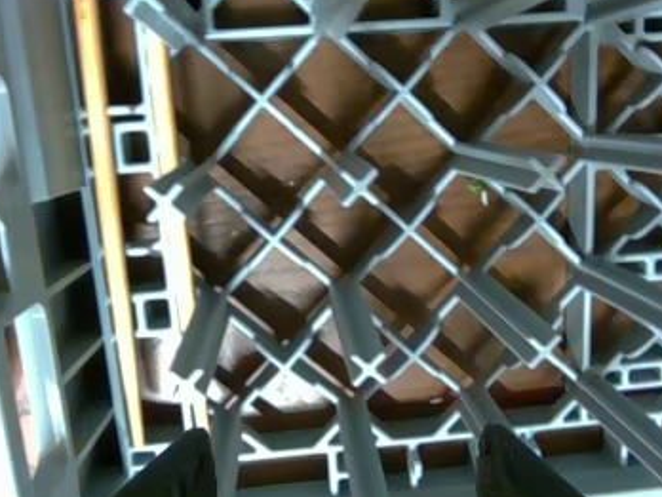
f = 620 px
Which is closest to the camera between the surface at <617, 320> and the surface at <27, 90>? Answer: the surface at <27, 90>
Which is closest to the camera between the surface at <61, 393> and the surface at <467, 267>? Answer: the surface at <61, 393>
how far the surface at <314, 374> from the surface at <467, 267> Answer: 81 mm
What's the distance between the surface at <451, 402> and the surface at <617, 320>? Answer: 83 mm
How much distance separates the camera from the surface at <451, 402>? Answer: 285 mm
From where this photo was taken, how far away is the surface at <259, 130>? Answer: 252 mm
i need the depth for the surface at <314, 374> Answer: 269 mm
